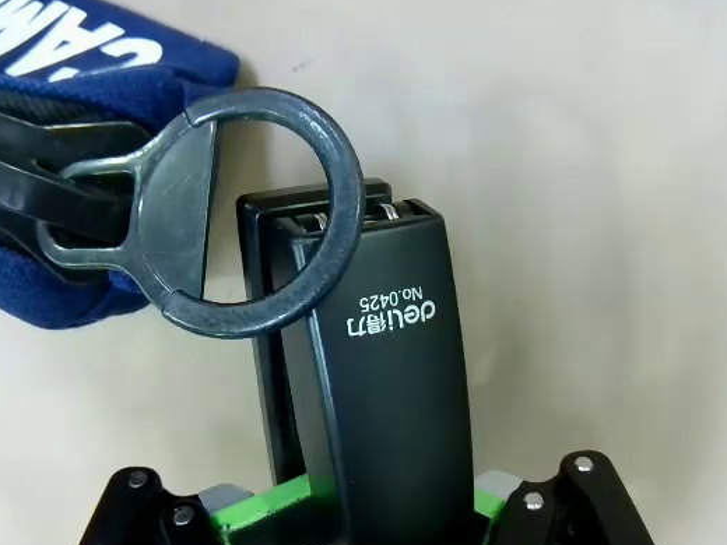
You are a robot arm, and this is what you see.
foreground pick, the black stapler located at (387, 394) vs the spot at (294, 183) ... the black stapler located at (387, 394)
camera-to-spot at (403, 166) distance ... 6 inches
the spot at (698, 457) depth from viewpoint ... 6 inches
the spot at (495, 303) z-depth ... 6 inches
the spot at (77, 208) distance from viewpoint ... 3 inches
